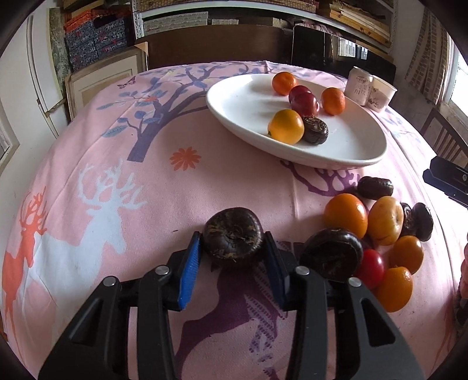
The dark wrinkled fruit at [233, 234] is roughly 0.039 m across.
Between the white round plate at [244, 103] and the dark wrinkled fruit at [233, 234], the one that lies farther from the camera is the white round plate.
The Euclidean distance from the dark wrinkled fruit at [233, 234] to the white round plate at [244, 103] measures 0.210 m.
